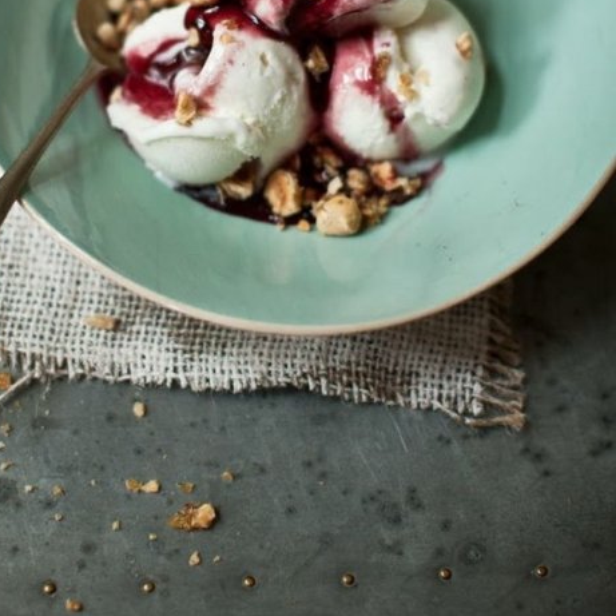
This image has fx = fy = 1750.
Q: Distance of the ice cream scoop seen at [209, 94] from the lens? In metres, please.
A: around 0.532 m
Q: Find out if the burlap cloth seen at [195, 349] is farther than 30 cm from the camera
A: yes
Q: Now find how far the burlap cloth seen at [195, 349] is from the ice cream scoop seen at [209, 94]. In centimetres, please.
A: around 8.4 cm
